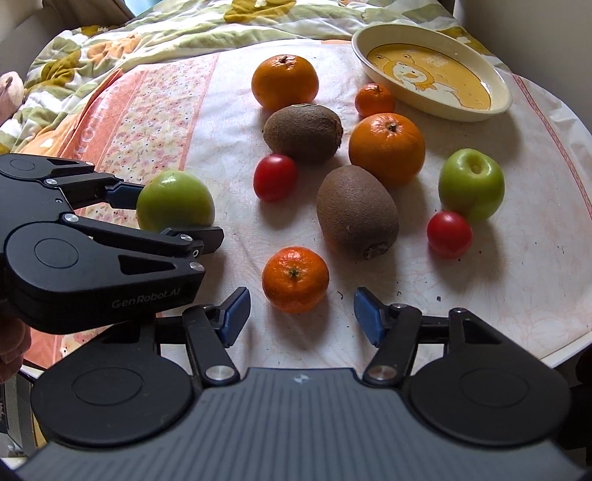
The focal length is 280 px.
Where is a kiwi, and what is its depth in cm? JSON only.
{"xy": [356, 211], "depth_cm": 16.0}
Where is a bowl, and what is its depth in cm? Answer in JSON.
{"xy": [430, 70], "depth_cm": 27.7}
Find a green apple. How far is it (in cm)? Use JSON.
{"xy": [173, 199], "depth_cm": 15.6}
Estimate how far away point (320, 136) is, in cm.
19.1
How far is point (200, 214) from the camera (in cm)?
16.8
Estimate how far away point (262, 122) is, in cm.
24.3
